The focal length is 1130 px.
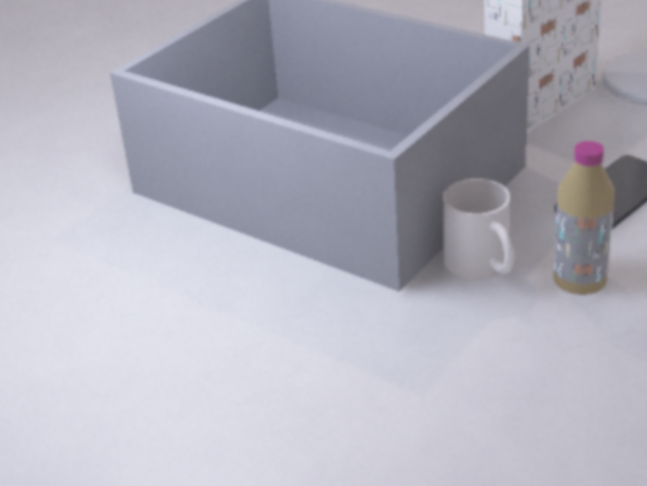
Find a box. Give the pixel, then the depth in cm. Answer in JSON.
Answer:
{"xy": [551, 23], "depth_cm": 143.8}

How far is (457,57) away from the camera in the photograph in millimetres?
1393

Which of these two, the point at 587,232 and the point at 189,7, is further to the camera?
the point at 189,7

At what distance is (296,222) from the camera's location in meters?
1.283

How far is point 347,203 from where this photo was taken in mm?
1216

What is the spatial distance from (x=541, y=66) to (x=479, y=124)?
0.225 meters

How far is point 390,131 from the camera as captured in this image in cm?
152.0

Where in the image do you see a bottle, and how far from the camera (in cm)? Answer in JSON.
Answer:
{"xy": [584, 222], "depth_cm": 115.9}

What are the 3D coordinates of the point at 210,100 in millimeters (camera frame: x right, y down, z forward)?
(-127, -160, 1271)

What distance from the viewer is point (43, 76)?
1732 millimetres

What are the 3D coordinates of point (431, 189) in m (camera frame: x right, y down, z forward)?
(0.118, -0.058, 1.232)

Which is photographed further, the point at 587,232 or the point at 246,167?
the point at 246,167

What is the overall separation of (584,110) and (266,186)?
0.507 m

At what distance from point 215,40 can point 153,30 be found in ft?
1.349

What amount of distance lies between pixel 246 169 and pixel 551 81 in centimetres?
46.0

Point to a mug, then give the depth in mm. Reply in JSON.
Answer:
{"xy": [477, 234], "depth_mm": 1214}

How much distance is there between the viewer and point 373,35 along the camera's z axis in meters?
1.455

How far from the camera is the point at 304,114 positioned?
157.5 cm

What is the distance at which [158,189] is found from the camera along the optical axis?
1407 mm
